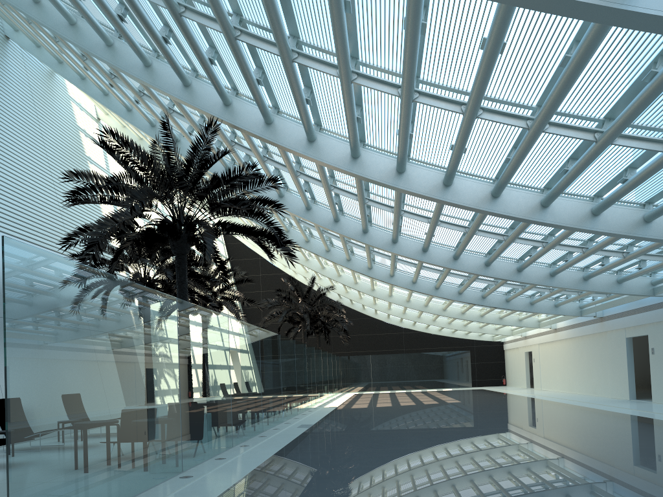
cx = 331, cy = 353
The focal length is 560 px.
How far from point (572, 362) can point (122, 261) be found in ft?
66.8

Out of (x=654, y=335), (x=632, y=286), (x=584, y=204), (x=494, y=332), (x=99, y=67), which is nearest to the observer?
(x=584, y=204)

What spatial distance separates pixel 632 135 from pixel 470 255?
29.9ft

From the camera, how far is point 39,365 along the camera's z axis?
16.7 ft

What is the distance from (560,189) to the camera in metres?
9.87

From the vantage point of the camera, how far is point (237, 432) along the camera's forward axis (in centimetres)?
1174

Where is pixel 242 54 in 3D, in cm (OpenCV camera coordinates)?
(-142, -477, 898)

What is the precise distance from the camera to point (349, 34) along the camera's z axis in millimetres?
7778

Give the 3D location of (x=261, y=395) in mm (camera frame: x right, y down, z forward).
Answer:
(-1750, 1062, 14189)

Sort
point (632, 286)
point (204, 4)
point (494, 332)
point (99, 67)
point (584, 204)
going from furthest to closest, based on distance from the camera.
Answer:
1. point (494, 332)
2. point (632, 286)
3. point (99, 67)
4. point (584, 204)
5. point (204, 4)

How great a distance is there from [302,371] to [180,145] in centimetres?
884

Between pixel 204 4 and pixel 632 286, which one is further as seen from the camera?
pixel 632 286

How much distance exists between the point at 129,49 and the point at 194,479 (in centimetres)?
927

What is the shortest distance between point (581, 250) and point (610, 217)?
3201 mm

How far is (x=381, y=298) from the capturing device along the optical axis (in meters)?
29.4

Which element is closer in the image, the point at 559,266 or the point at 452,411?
the point at 559,266

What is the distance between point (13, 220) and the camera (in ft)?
53.4

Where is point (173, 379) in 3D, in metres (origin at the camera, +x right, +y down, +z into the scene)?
(-2.32, 0.38, 8.30)

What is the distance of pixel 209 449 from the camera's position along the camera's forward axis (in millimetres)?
9815

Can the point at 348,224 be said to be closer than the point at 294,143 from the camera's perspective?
No

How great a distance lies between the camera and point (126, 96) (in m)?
16.1

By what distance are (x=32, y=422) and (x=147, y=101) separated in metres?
13.2

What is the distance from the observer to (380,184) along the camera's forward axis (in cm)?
1130
